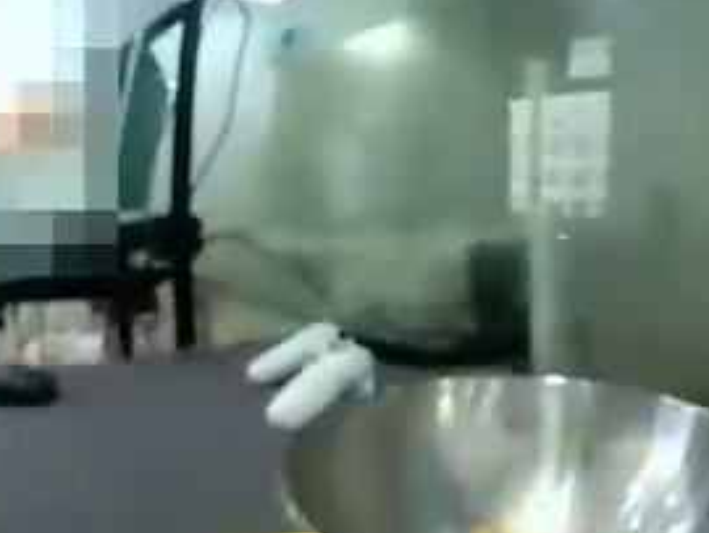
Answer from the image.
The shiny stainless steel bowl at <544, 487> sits 250 mm from the camera.
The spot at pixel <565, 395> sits 279 mm from the camera.
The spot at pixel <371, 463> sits 244 mm from the camera.
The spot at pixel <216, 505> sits 323 mm from the camera.
